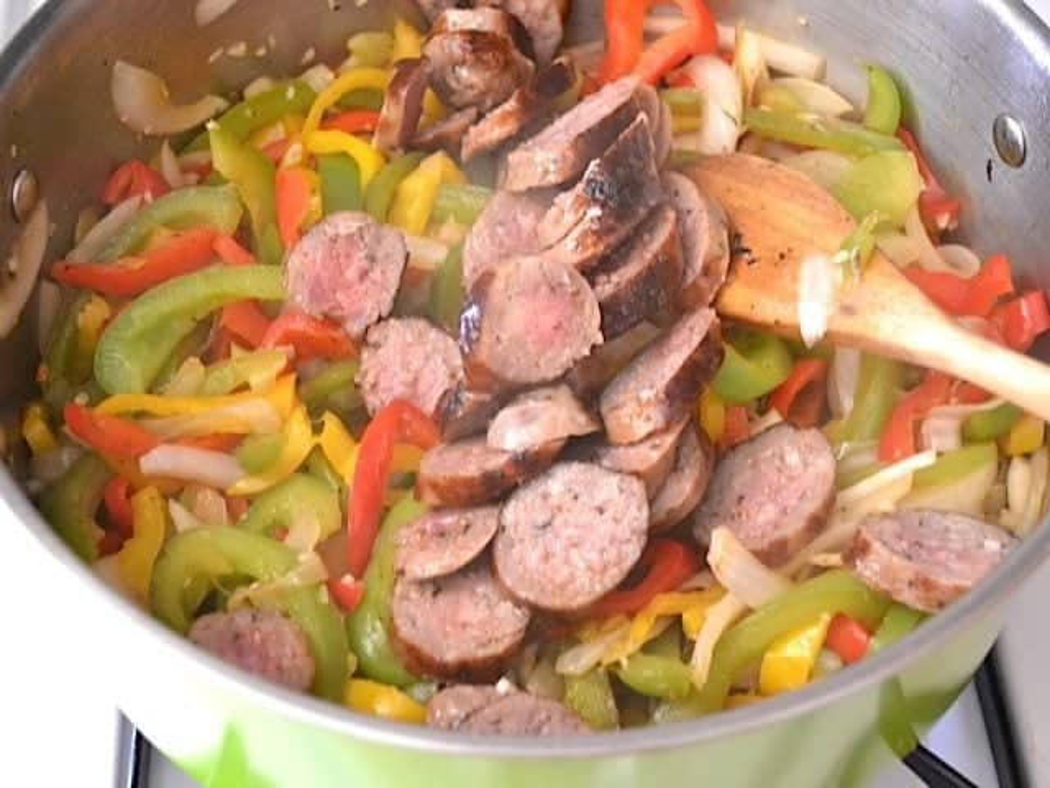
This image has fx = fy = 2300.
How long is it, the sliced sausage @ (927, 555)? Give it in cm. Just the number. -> 4.1
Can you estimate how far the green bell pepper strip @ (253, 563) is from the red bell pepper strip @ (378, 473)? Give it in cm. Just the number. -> 4.1
